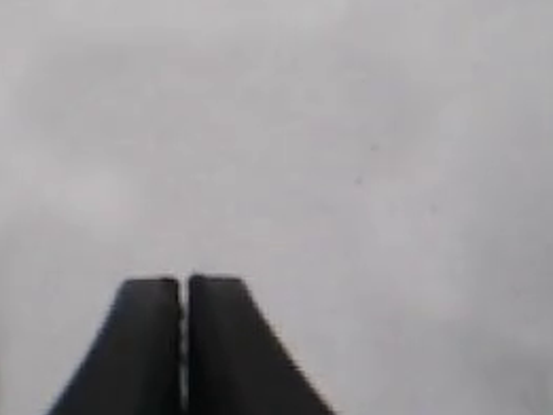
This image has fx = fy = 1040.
**Question:** Tell me the distance from the camera to the spot at pixel x=378, y=335. A rough figure will do.
**Answer:** 9 in

**Question:** Report the depth value at the spot at pixel x=195, y=248. A rough figure will do.
**Answer:** 10 in

**Question:** Which is closer: the spot at pixel x=537, y=289, the spot at pixel x=212, y=333?
**Answer:** the spot at pixel x=212, y=333

**Question:** Give the depth of the spot at pixel x=520, y=269 relative to the camera. A rough figure will do.
**Answer:** 8 in

**Question:** How far from the spot at pixel x=212, y=333 is the spot at pixel x=329, y=166? A rough figure will do.
**Answer:** 5 in

